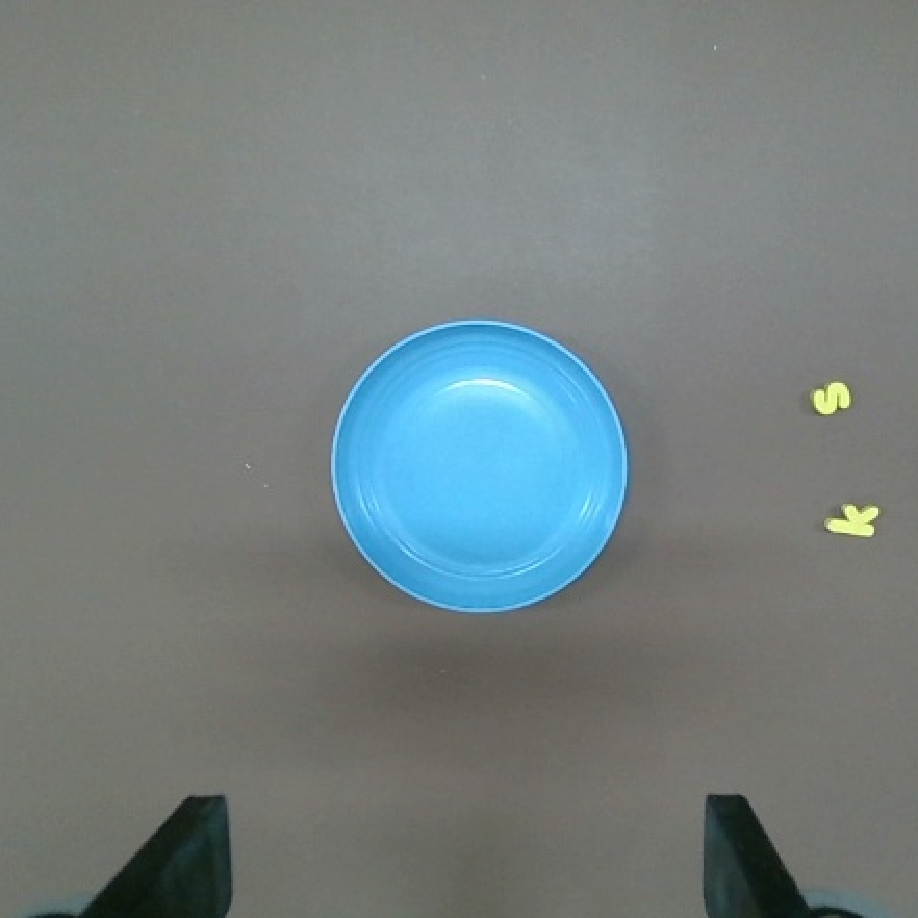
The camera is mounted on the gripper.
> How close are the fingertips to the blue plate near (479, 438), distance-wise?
Roughly 403 millimetres.
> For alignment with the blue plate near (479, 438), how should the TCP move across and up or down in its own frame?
Left: 18 millimetres / up: 76 millimetres.
